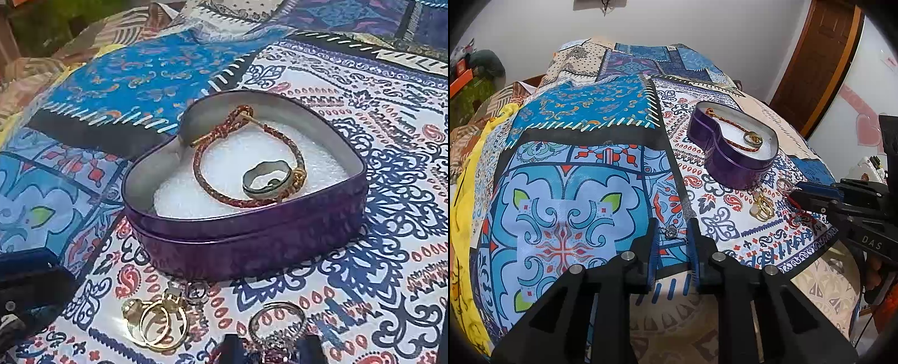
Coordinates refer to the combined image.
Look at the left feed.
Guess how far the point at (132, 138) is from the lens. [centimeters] The depth is 25.1 centimeters.
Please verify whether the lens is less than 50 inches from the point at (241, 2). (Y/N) Y
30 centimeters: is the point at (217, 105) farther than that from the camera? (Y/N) N
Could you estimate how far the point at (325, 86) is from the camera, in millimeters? It's about 257 millimeters away.
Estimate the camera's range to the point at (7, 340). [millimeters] Somewhere near 146 millimeters.
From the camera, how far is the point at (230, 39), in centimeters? Approximately 49.3 centimeters.
